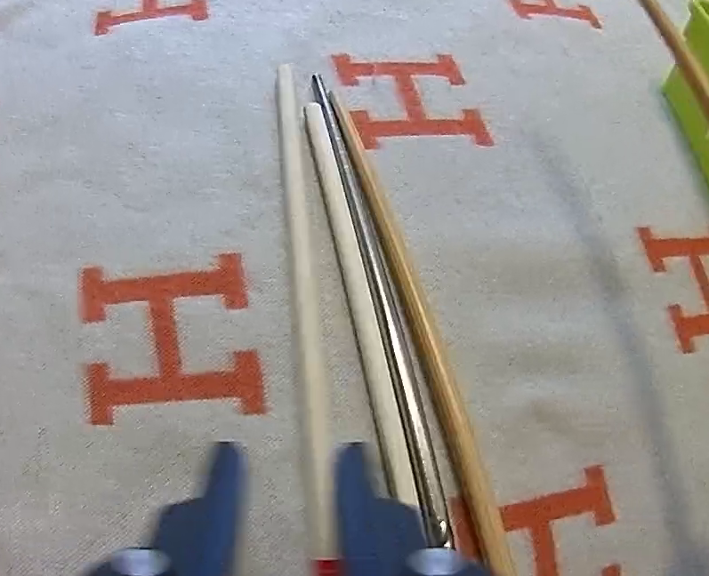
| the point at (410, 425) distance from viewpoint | 13 cm |
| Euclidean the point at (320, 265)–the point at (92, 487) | 8 cm |
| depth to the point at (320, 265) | 15 cm |
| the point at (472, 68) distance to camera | 19 cm |
